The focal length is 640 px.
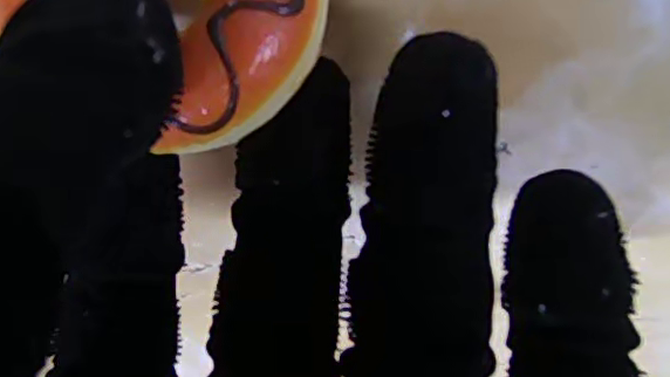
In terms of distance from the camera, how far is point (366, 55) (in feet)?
0.401

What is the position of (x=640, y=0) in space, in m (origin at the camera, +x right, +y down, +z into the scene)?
(0.047, -0.030, 0.111)

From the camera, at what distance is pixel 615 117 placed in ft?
0.417

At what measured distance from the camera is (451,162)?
0.109m

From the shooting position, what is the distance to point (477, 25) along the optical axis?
116 mm

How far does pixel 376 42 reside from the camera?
0.120 m

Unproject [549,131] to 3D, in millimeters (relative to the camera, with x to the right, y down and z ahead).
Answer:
(40, -11, 131)

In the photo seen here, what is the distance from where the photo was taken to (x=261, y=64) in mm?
98

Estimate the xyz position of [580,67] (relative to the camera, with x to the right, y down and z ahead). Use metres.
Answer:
(0.042, -0.021, 0.120)

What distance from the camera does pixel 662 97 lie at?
124 mm

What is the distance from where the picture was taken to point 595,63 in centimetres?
12.0

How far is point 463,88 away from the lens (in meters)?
0.108
